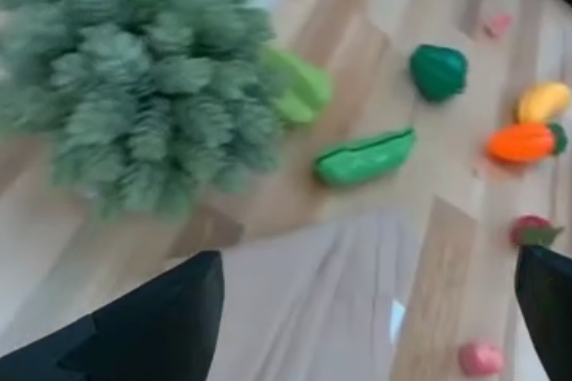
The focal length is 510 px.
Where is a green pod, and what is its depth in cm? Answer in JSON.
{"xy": [355, 161], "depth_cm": 37.7}
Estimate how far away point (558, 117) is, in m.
0.580
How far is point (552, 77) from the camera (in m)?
0.611
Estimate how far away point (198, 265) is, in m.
0.098
